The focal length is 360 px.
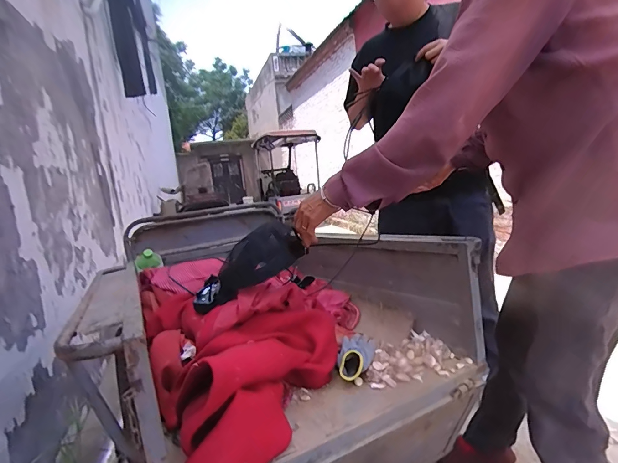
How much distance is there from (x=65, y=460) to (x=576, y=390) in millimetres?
1353

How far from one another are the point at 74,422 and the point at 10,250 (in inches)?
22.74

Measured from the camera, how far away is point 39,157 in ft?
3.985

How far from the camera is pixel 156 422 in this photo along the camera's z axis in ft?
1.599

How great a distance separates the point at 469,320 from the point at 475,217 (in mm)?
539

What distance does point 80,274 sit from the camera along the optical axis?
1.496 meters

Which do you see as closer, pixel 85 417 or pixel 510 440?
pixel 510 440

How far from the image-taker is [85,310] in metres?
0.695

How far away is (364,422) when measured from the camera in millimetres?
644

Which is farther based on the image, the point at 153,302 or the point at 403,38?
the point at 403,38

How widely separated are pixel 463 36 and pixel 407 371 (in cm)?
62.3

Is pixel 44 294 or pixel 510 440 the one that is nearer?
pixel 510 440

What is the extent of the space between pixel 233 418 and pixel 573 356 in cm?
62.1

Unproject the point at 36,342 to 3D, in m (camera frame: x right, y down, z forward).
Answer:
(-0.828, 0.339, 1.105)

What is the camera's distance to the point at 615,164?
600mm

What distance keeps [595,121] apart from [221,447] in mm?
772

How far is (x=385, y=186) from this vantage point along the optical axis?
0.651 metres

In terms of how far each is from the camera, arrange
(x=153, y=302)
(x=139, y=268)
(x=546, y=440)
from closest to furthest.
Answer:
1. (x=546, y=440)
2. (x=153, y=302)
3. (x=139, y=268)

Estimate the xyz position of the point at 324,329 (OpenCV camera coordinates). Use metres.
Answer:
(0.035, 0.220, 0.819)

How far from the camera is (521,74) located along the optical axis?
0.586 metres

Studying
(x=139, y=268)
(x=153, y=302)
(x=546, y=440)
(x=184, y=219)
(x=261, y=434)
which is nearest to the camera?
(x=261, y=434)

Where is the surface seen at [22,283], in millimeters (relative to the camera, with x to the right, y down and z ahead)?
(-837, 151, 1065)

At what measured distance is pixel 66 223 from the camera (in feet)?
4.706
